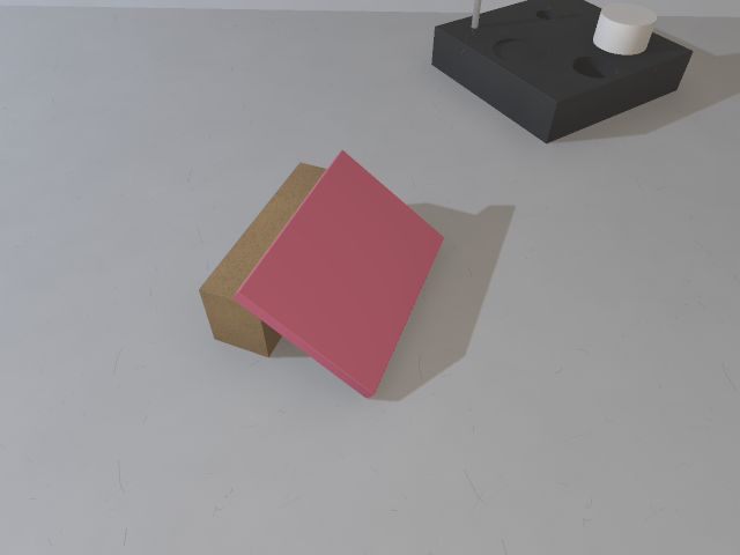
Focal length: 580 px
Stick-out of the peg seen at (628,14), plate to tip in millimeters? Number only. 26
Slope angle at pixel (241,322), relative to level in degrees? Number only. 90
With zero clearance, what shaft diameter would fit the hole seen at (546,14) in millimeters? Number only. 22
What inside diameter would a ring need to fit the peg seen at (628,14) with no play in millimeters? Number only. 46
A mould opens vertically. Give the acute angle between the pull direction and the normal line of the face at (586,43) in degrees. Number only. 1
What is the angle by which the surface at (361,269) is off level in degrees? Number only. 35
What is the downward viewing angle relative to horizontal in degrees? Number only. 47
